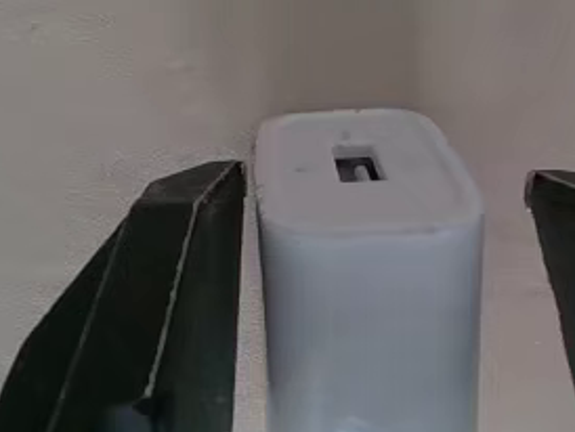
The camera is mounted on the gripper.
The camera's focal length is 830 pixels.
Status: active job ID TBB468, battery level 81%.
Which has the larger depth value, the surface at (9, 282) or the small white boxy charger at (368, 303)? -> The surface at (9, 282)
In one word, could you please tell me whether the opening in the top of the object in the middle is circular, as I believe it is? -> Rectangular
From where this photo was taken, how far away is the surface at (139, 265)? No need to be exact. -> Approx. 0.08 m
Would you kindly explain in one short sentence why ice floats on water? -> Ice floats because it is less dense than liquid water.
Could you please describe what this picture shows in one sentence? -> A white, boxy charger-like block stands on a pale surface between two black gripper jaws.
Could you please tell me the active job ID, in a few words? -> The job ID is TBB468.
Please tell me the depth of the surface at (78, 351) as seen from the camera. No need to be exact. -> Approx. 0.07 m
